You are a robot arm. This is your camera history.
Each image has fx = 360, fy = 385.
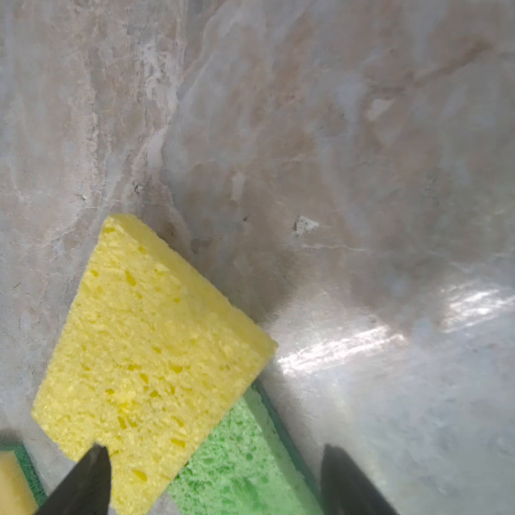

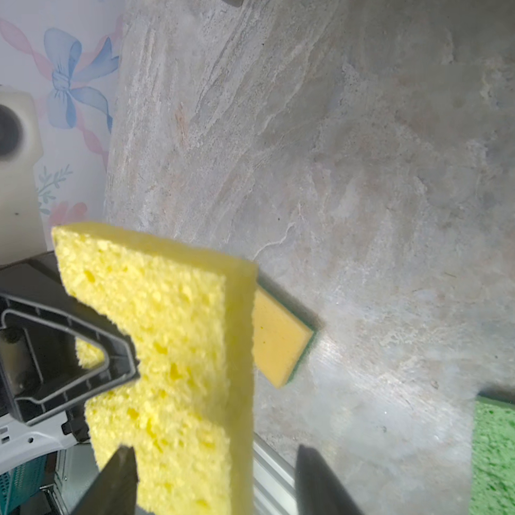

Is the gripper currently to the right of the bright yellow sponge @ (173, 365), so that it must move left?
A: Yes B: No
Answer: A: Yes
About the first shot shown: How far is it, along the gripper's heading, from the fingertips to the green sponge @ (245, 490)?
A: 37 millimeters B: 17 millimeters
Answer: A: 37 millimeters
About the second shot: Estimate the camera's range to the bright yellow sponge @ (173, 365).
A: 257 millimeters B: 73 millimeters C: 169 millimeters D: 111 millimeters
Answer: D: 111 millimeters
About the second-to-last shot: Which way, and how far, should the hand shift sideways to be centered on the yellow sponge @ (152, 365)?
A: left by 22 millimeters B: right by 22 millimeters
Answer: A: left by 22 millimeters
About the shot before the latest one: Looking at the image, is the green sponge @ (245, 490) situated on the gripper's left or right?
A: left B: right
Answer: B: right
